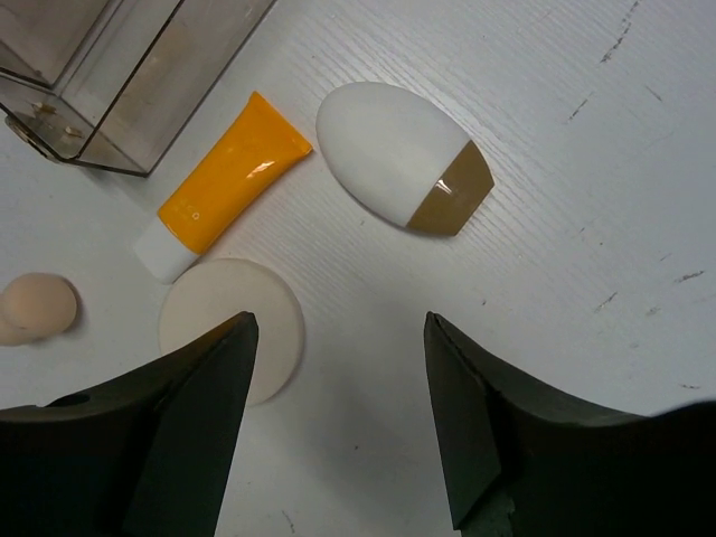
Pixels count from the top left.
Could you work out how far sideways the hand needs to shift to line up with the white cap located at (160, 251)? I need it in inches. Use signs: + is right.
-4.2
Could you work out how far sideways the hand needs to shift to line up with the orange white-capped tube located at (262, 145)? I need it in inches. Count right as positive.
-1.9
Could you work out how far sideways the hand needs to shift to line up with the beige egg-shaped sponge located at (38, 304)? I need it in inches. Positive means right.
-7.0
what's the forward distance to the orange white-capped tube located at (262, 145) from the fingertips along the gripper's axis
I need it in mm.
125
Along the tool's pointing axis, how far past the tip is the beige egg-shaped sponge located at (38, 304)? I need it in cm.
6.1
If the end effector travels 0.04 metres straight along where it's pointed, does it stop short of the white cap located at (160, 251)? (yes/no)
yes
